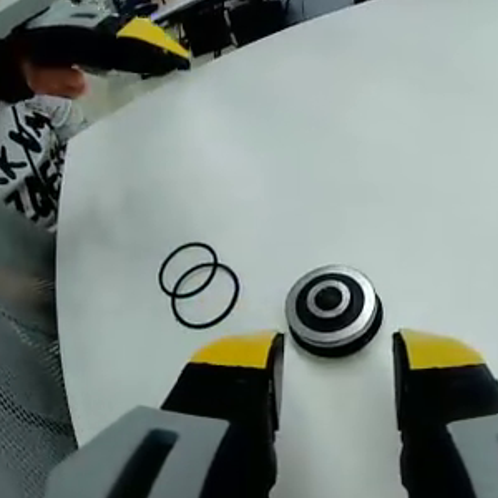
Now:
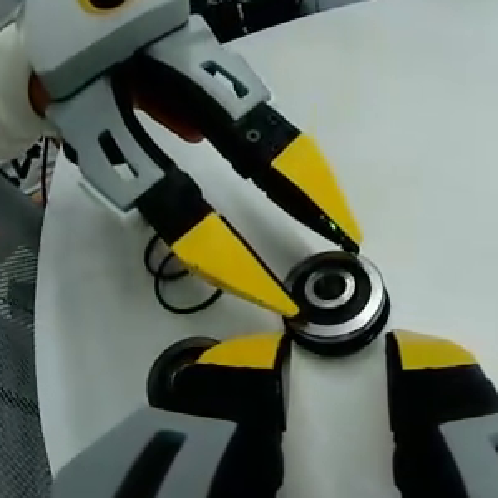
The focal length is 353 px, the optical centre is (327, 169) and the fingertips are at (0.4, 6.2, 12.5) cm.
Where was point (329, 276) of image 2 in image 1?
[327, 288]
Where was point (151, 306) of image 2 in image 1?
[170, 324]
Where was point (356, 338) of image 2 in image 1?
[353, 343]
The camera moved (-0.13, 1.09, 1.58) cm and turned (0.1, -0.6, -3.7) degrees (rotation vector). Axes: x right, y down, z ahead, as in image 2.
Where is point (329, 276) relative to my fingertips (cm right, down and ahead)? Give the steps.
Match in image 1: (327, 288)
Lens distortion: too large to triangulate
Estimated depth ≈ 13.1 cm
Right of the camera = (x - centre x) * depth / focal length = (329 - 327) * 13.1 / 353 = 0.1 cm
Down from the camera = (y - centre y) * depth / focal length = (276 - 169) * 13.1 / 353 = 4.0 cm
Offset = (right, down, depth) - fingertips = (0.1, 4.0, 13.1) - (0.4, 6.2, 12.5) = (-0.3, -2.2, 0.6) cm
If I closed now, would that point be between the fingertips? no
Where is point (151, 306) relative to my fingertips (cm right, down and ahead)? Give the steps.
Match in image 1: (170, 324)
Lens distortion: too large to triangulate
Estimated depth ≈ 15.1 cm
Right of the camera ≈ -8.8 cm
Down from the camera ≈ 6.8 cm
Offset = (right, down, depth) - fingertips = (-8.8, 6.8, 15.1) - (0.4, 6.2, 12.5) = (-9.2, 0.6, 2.6) cm
If I closed now, would that point be between the fingertips? no
